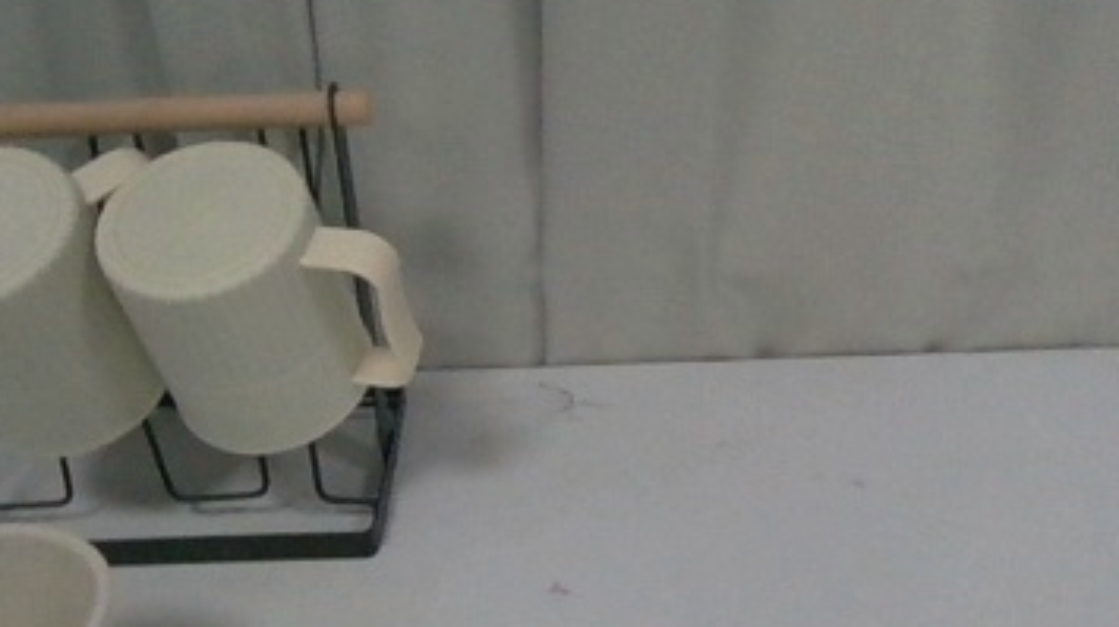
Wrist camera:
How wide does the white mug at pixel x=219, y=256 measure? Approximately 3.2 in
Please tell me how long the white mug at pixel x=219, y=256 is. Approximately 4.6 in
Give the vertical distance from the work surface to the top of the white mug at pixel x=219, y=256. Approximately 6.6 in
